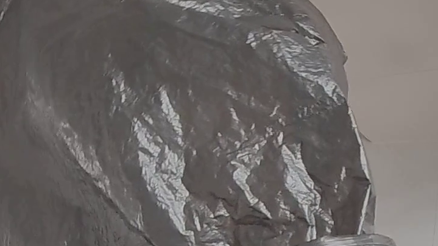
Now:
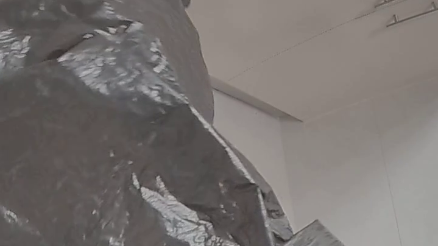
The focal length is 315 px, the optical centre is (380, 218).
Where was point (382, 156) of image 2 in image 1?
[436, 198]
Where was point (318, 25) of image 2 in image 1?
[412, 64]
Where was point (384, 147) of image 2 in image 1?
out of view
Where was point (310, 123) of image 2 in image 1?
[378, 147]
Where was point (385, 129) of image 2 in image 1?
out of view
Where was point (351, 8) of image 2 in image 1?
out of view
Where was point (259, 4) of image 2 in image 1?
[363, 31]
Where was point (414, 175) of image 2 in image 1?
out of view
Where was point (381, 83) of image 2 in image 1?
out of view
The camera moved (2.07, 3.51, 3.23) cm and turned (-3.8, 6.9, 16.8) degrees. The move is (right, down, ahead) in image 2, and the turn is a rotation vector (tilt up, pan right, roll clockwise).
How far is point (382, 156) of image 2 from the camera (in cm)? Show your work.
In image 1: (436, 198)
Lens distortion: small
Without the rotation = (436, 198) rotated by (3.8, -6.9, -16.8) degrees = (387, 168)
Shift in y = 168 - 156 = 12 px
Pixels from centre = 168 - 218 = -50 px
Depth = (focal length · move down - pixels from centre · move ahead) / shift = (315 · 3.51 - (-50) · 3.23) / 12 = (1105.65 - (-161.5)) / 12 = 1267.15 / 12 = 105.6 cm
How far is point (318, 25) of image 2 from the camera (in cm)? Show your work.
In image 1: (412, 64)
Lens distortion: too large to triangulate
Estimated depth ≈ 67.2 cm
